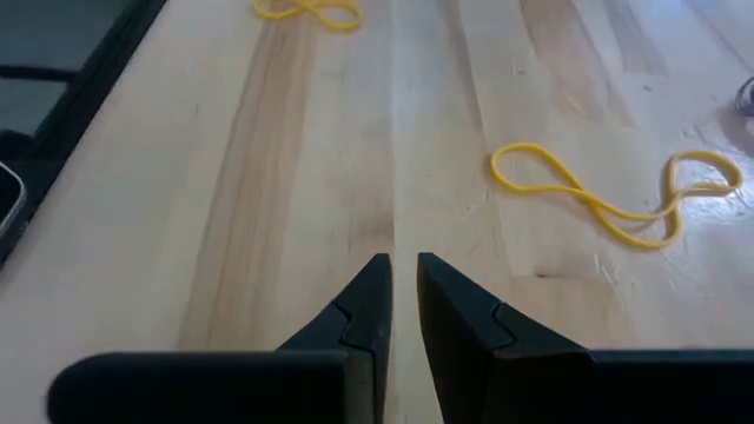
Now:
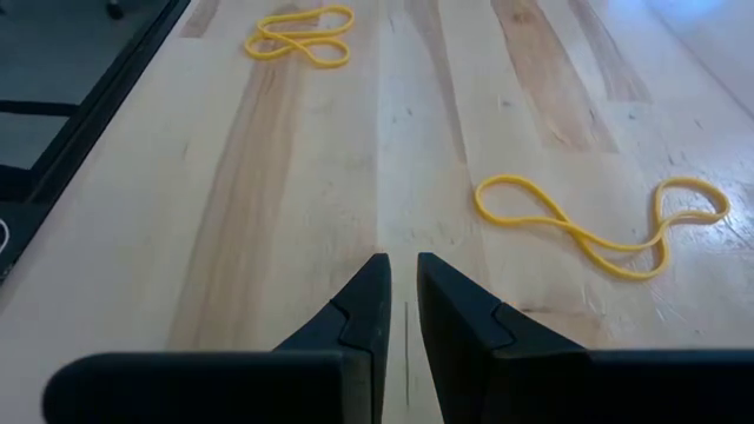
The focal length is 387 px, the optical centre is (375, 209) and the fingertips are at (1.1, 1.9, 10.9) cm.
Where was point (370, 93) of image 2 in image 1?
[384, 58]
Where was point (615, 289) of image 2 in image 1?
[628, 257]
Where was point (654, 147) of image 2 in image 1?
[669, 120]
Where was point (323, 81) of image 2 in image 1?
[336, 46]
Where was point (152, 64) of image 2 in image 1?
[156, 24]
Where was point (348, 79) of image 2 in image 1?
[361, 44]
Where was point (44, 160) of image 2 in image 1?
[47, 125]
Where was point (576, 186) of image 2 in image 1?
[591, 156]
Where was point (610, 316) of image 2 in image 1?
[623, 283]
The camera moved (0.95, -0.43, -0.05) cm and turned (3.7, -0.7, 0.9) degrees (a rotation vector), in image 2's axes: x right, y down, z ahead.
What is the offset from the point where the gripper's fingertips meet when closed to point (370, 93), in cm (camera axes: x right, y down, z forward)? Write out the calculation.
In image 1: (384, 58)
Lens distortion: small
With the camera's turn undone = (384, 58) rotated by (-3.7, 0.7, -0.9) degrees = (386, 86)
Shift in x = 386 - 370 = 16 px
Pixels from centre = 386 - 375 = 11 px
Depth = (focal length · move right - pixels from centre · move ahead) / shift = (387 · 0.95 - 11 · (-0.05)) / 16 = (367.65 - (-0.55)) / 16 = 368.2 / 16 = 23.0 cm
Right of the camera = (x - centre x) · depth / focal length = (370 - 375) · 23.0 / 387 = -0.3 cm
Down from the camera = (y - centre y) · depth / focal length = (93 - 209) · 23.0 / 387 = -6.9 cm
Offset = (right, down, depth) - fingertips = (-0.3, -6.9, 23.0) - (1.1, 1.9, 10.9) = (-1.4, -8.8, 12.1) cm
Between the fingers? no
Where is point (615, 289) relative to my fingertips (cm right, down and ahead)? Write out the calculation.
In image 1: (628, 257)
Lens distortion: small
With the camera's turn undone = (628, 257) rotated by (-3.7, 0.7, -0.9) degrees = (638, 279)
Shift in x = 638 - 615 = 23 px
Pixels from centre = 638 - 375 = 263 px
Depth = (focal length · move right - pixels from centre · move ahead) / shift = (387 · 0.95 - 263 · (-0.05)) / 23 = (367.65 - (-13.15)) / 23 = 380.8 / 23 = 16.6 cm
Right of the camera = (x - centre x) · depth / focal length = (615 - 375) · 16.6 / 387 = 10.3 cm
Down from the camera = (y - centre y) · depth / focal length = (289 - 209) · 16.6 / 387 = 3.4 cm
Offset = (right, down, depth) - fingertips = (10.3, 3.4, 16.6) - (1.1, 1.9, 10.9) = (9.2, 1.5, 5.7) cm
Between the fingers? no
